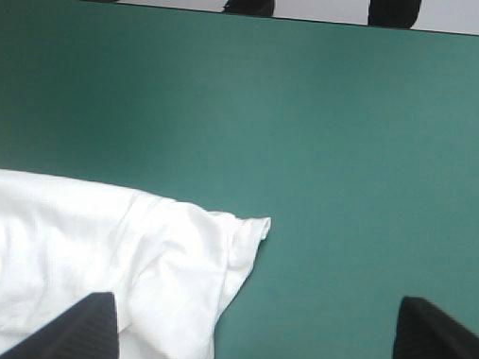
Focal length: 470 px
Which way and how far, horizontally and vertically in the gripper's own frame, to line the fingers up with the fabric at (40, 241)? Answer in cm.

18.4 centimeters to the left, 9.9 centimeters down

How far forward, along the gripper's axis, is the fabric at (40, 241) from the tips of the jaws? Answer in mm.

263 millimeters

